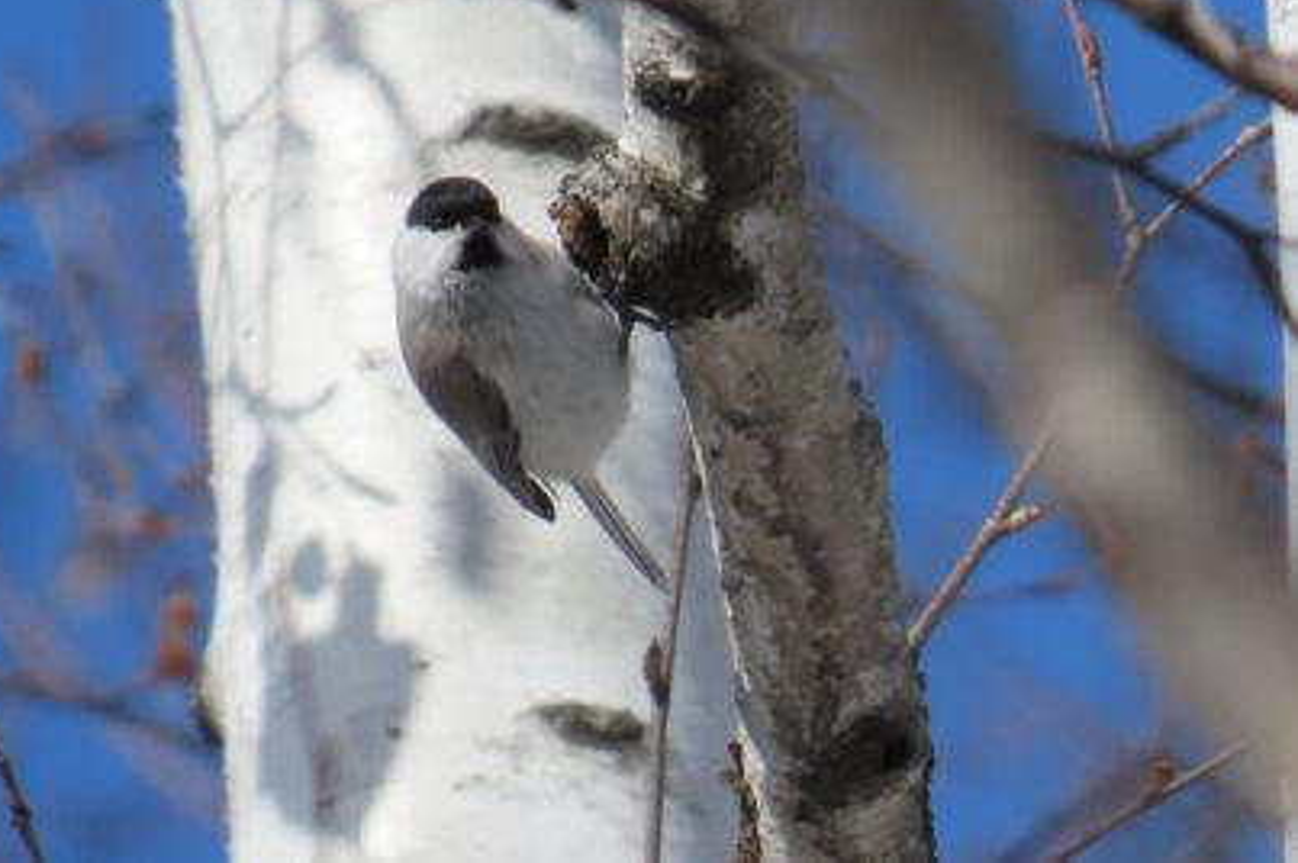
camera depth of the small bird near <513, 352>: 0.922 metres
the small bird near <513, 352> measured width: 0.045 metres
